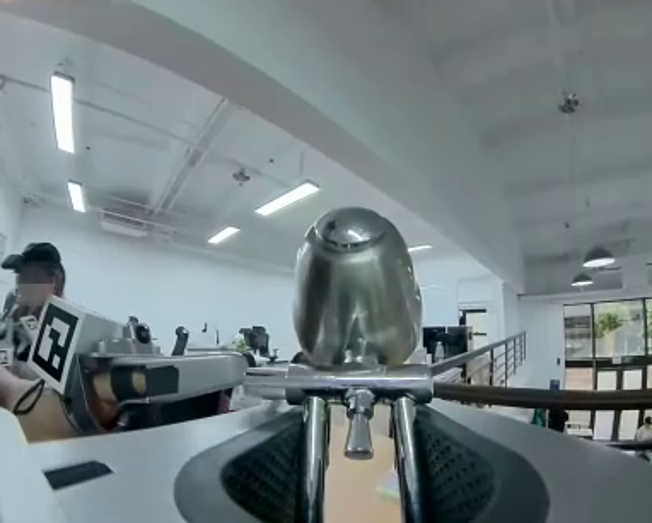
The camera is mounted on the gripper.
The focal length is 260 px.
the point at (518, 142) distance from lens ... 2.9 m.
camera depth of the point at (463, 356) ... 2.2 m.
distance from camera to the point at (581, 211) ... 3.9 m.
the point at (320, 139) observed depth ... 1.3 m.
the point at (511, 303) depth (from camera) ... 5.6 m.
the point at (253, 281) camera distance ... 7.4 m.
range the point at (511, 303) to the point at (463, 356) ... 4.8 m.
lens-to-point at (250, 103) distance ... 1.1 m.
